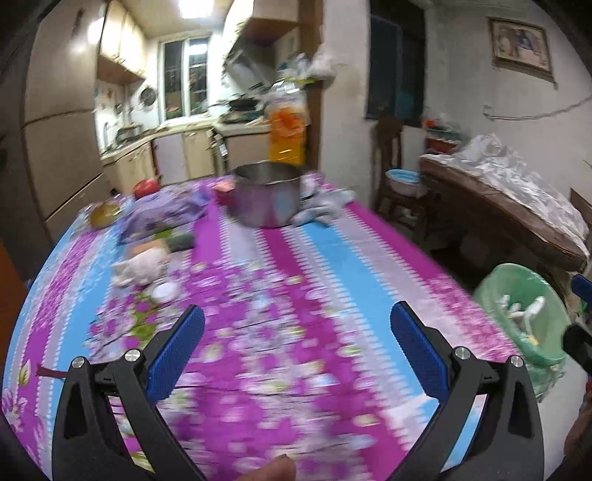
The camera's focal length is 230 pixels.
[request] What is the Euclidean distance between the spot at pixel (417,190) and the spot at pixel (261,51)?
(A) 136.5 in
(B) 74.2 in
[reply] (B)
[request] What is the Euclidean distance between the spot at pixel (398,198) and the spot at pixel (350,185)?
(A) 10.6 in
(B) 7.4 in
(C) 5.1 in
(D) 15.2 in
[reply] (D)
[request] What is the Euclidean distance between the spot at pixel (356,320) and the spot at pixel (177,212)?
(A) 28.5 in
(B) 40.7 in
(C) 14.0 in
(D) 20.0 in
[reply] (C)
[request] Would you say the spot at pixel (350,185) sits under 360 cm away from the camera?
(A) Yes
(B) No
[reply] (A)
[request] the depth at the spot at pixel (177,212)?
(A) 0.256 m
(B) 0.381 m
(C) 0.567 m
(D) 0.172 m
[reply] (B)
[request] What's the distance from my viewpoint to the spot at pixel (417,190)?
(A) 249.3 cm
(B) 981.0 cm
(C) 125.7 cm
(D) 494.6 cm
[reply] (C)
